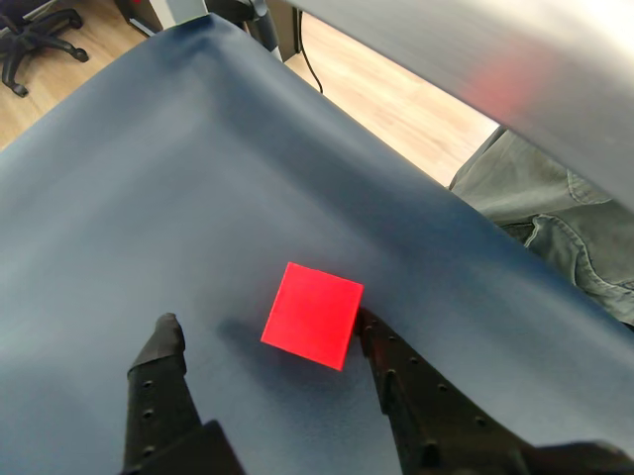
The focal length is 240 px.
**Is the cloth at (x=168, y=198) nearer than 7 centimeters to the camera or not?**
no

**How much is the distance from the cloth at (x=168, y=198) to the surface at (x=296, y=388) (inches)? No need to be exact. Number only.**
5

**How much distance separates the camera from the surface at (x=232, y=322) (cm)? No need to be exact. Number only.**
14

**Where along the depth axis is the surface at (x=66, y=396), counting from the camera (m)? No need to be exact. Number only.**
0.13

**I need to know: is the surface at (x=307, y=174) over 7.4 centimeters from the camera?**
yes

